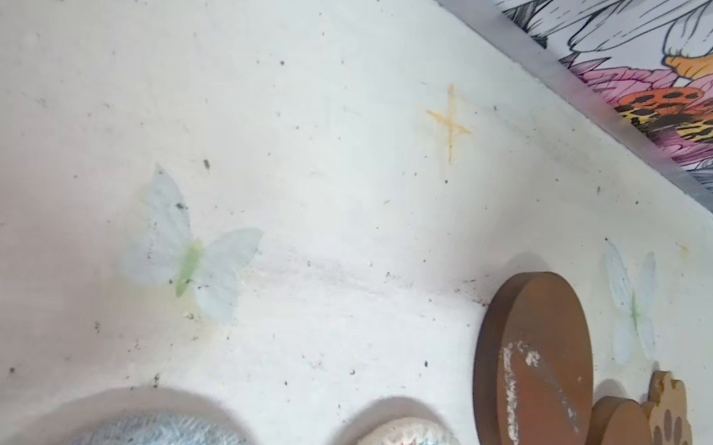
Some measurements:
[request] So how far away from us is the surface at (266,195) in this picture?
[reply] It's 14.9 centimeters away.
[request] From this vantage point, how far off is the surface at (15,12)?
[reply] 10.0 centimeters from the camera.
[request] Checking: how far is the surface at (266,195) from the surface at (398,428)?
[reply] Estimated: 9.7 centimeters.
